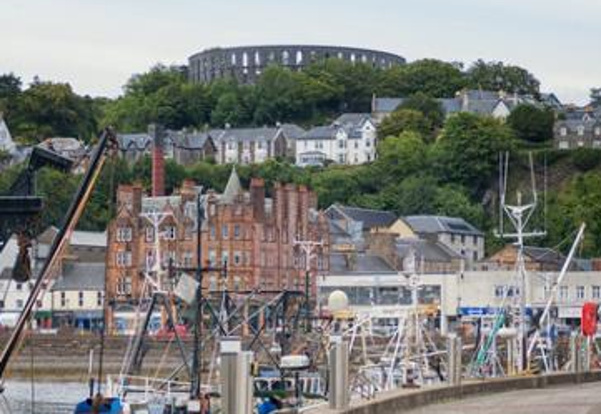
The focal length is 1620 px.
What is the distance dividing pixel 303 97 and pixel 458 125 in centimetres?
256

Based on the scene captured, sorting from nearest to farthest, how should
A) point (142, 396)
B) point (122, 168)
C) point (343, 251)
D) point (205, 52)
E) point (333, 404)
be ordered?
point (205, 52)
point (122, 168)
point (333, 404)
point (343, 251)
point (142, 396)

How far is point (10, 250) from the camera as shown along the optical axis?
1628 cm

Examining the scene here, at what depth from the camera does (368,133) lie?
16.8 meters

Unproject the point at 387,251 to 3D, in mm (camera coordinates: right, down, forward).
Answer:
(1534, 796, 28644)

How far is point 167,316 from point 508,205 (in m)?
18.1

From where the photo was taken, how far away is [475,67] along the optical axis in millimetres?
13732

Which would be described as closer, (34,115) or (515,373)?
(34,115)

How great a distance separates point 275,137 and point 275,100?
140 cm

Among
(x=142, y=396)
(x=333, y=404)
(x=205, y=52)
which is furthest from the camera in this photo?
(x=142, y=396)

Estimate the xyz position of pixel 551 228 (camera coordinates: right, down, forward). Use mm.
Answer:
(3902, 336, 25128)

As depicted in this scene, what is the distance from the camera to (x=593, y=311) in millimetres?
30105

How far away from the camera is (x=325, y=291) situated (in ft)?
110

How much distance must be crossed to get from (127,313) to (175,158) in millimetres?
27291

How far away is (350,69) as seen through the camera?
13746mm

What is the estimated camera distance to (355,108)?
622 inches

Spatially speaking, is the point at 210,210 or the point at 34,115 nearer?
the point at 34,115

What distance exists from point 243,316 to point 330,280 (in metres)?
1.92

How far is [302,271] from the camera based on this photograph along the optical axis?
31496mm

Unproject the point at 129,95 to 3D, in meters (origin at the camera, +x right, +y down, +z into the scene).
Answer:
(-1.44, -0.94, 13.60)

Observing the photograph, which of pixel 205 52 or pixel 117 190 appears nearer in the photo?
pixel 205 52

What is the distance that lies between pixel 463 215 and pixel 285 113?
7486 millimetres

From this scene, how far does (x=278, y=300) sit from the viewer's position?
102 feet
